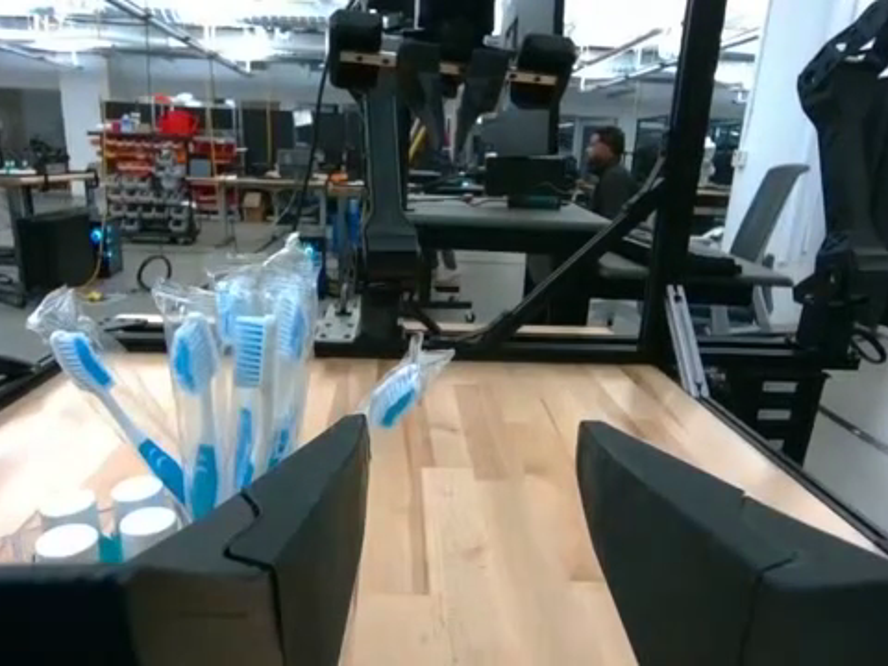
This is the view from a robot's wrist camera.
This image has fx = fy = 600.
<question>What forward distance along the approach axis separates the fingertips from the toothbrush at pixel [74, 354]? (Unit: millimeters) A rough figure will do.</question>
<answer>129 mm</answer>
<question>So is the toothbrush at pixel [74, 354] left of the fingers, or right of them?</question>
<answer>left</answer>
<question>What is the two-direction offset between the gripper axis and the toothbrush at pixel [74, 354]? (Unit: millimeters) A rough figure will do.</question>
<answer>left by 151 mm; down by 34 mm</answer>
